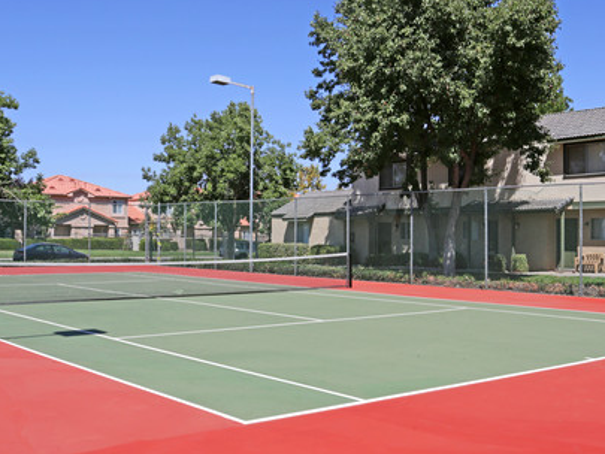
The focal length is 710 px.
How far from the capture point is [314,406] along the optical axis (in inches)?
295

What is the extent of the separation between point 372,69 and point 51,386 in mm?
19332

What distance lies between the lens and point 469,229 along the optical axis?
3252 cm

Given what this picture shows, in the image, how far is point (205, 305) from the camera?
18.1 meters

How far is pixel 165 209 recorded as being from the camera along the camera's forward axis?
38.8 m

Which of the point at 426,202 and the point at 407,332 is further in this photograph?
the point at 426,202

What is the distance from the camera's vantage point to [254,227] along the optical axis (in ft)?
109

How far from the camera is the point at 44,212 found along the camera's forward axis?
3430 centimetres

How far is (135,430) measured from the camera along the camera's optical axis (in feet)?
21.4

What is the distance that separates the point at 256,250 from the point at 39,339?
2320 centimetres

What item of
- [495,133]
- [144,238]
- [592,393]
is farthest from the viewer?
[144,238]

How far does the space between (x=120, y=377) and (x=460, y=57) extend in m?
18.3

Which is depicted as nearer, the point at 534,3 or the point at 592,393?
the point at 592,393

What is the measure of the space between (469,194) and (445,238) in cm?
378

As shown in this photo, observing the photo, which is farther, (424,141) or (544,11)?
(424,141)

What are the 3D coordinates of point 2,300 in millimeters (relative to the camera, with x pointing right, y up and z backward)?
(-7881, -1935, -18681)

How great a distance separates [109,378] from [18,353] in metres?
2.50

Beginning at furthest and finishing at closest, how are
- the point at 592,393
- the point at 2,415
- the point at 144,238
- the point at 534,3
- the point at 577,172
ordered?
the point at 144,238
the point at 577,172
the point at 534,3
the point at 592,393
the point at 2,415

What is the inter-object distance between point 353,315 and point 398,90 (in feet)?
38.5

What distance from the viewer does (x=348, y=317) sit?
1588 cm

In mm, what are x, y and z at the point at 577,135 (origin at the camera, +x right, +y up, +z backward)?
(12707, 4260, -33088)

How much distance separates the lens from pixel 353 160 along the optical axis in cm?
2947

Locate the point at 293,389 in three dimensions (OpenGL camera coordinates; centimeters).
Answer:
(-10, -188, -834)
